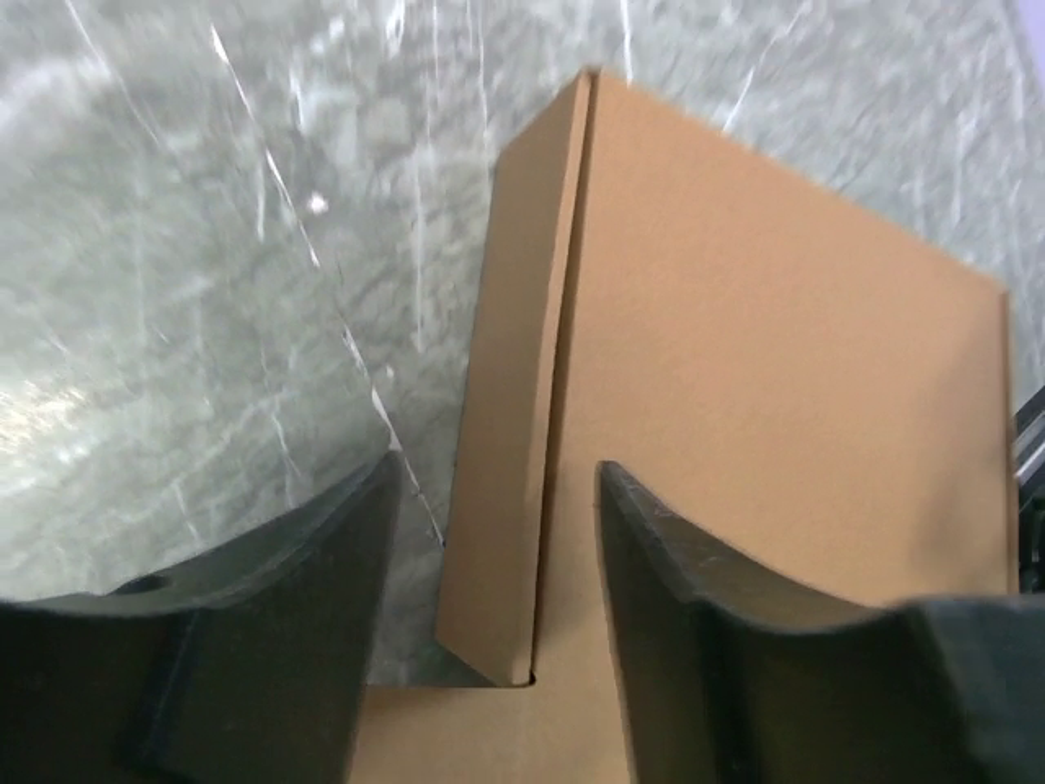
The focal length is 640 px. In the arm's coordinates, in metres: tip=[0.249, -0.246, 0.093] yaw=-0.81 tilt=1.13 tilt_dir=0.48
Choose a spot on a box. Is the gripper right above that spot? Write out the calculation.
Box: pixel (694, 319)
Spot straight below the gripper: (386, 480)
Gap right in the picture ≈ 0.079 m
Gap up in the picture ≈ 0.052 m
Picture right, in the arm's axes = (cos(yaw), sin(yaw)) = (cos(-0.81), sin(-0.81)) = (0.689, -0.724)
Picture up, in the arm's axes = (-sin(yaw), cos(yaw)) = (0.724, 0.689)
Move = gap right · picture right + gap up · picture up = 0.079 · (0.689, -0.724) + 0.052 · (0.724, 0.689) = (0.092, -0.021) m
Goal = tip + move = (0.249, -0.246) + (0.092, -0.021) = (0.341, -0.267) m
Distance to move = √(0.092² + (-0.021)²) = 0.094 m
Lined up (within 0.02 m)? 0.094 ≥ 0.02, so no
